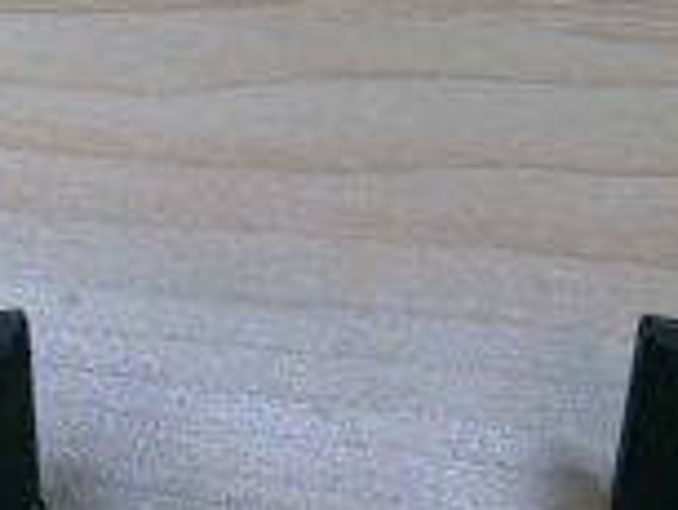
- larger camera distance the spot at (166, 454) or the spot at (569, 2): The spot at (569, 2)
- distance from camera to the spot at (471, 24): 148 mm
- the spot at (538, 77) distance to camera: 142 mm
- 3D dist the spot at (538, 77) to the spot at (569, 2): 17 mm
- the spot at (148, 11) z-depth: 144 mm
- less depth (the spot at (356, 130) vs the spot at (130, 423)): The spot at (130, 423)
